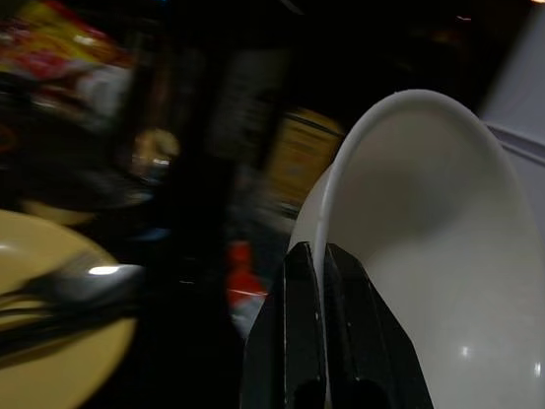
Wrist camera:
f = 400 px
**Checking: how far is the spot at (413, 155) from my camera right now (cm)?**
14.7

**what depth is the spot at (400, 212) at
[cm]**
16.1

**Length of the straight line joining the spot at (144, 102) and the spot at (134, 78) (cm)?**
2.4

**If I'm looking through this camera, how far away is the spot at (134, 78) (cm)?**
38.4

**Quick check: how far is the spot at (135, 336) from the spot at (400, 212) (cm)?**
20.1

